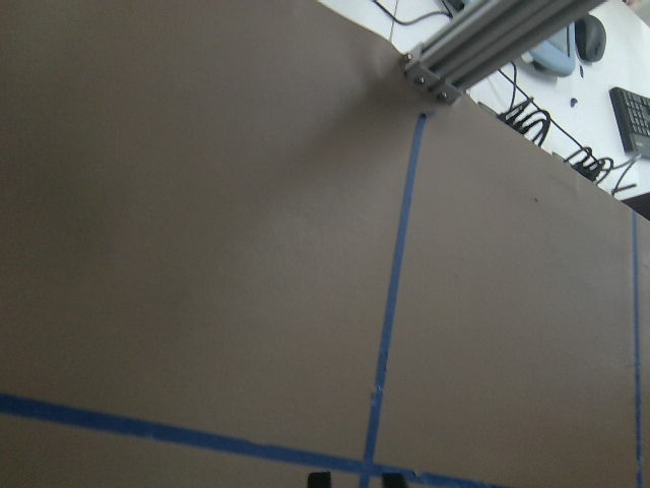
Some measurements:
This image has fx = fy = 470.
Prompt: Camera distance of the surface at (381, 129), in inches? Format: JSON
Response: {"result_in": 17.7}

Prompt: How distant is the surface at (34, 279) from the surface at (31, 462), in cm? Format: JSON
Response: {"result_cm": 10.0}

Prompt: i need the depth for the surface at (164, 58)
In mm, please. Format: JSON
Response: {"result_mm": 351}

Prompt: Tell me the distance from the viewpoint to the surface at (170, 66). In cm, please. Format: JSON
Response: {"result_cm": 35.2}

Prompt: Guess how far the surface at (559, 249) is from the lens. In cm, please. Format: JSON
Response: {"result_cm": 56.0}

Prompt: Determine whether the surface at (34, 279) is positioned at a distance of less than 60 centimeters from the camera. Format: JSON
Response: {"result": true}

